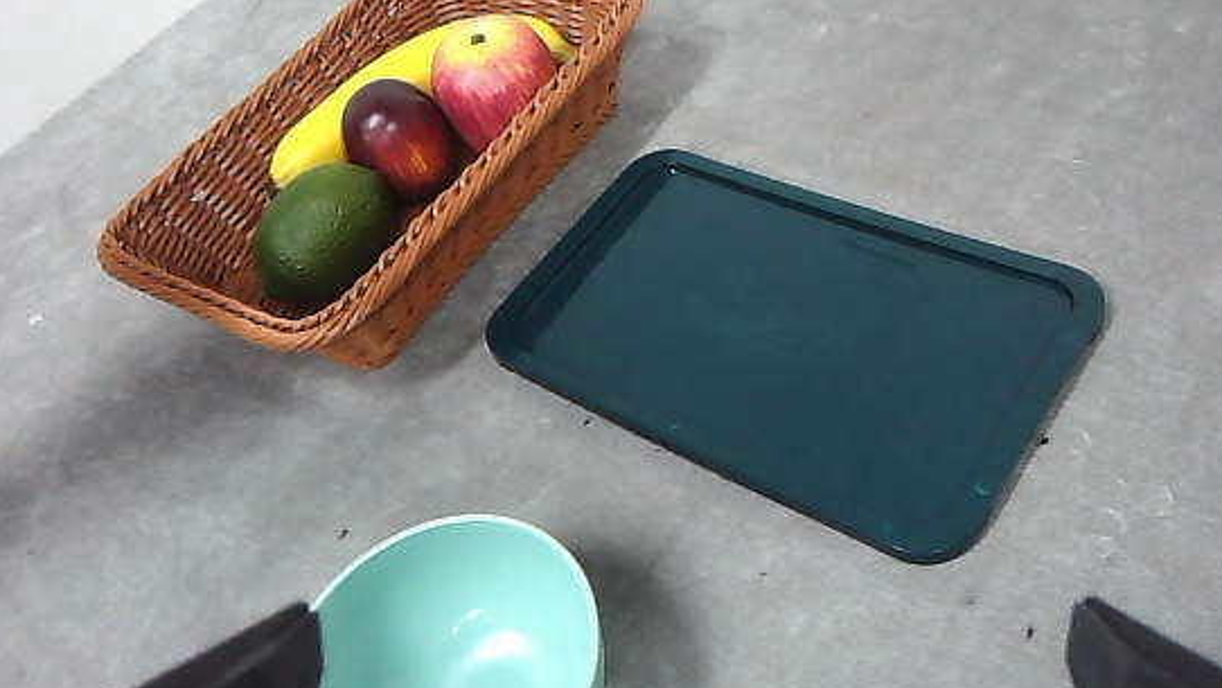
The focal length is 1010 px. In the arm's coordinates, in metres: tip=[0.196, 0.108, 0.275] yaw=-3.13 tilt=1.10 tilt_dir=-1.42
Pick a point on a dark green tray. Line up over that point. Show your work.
Dark green tray: at (864, 364)
Where the gripper would land: below the image
Gap right in the image ≈ 0.018 m
Gap up in the image ≈ 0.251 m
Image right, in the arm's axes = (cos(yaw), sin(yaw)) = (cos(-3.13), sin(-3.13)) = (-1.000, -0.012)
Image up, in the arm's axes = (-sin(yaw), cos(yaw)) = (0.012, -1.000)
Move = gap right × image right + gap up × image up = 0.018 × (-1.000, -0.012) + 0.251 × (0.012, -1.000) = (-0.015, -0.251) m
New position = tip + move = (0.196, 0.108) + (-0.015, -0.251) = (0.181, -0.143) m
Length of the move = √((-0.015)² + (-0.251)²) = 0.251 m
Lined up to begin with (within 0.02 m)? 0.251 ≥ 0.02, so no
